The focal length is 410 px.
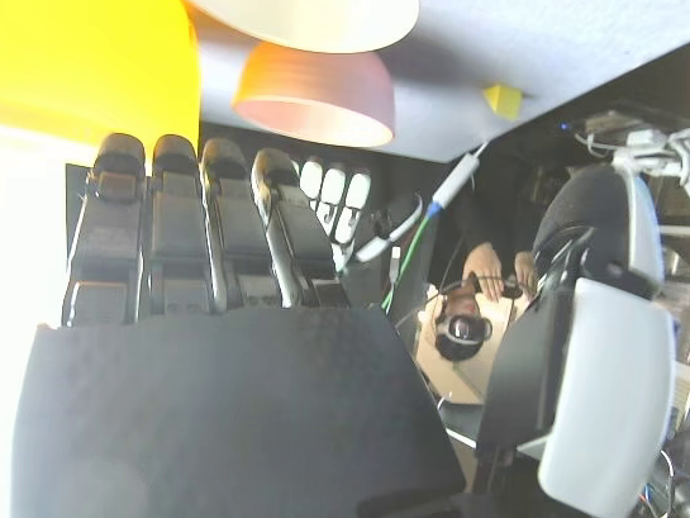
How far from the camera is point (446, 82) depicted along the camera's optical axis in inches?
17.49

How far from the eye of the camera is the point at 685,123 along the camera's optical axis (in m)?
0.882

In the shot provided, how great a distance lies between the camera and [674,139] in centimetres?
92.9

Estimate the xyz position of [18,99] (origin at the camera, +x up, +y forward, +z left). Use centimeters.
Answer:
(7.1, 17.3, 14.5)

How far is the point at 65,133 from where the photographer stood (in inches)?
7.49

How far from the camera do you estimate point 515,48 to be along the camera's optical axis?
0.341 meters

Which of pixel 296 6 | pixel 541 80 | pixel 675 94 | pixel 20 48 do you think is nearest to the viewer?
pixel 20 48

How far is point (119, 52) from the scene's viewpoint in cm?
22.1

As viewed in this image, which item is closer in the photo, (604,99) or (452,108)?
(452,108)

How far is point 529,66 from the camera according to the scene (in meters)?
0.369

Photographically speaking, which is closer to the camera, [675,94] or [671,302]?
[675,94]

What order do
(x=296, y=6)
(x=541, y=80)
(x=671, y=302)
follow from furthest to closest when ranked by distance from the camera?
1. (x=671, y=302)
2. (x=541, y=80)
3. (x=296, y=6)

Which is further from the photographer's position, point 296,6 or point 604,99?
point 604,99

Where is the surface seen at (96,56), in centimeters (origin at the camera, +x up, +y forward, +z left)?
(10.5, 20.7, 12.8)

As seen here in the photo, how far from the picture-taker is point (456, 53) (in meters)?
0.371

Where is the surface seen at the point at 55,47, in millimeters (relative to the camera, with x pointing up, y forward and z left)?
(101, 187, 137)

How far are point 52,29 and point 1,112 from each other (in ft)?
0.162

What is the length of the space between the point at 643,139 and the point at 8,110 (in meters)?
1.157

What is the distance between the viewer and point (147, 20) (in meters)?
0.241

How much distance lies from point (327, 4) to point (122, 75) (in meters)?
0.122

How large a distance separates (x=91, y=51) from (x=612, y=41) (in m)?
0.342

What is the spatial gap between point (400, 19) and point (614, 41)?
192 millimetres

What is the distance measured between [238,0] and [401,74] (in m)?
0.250
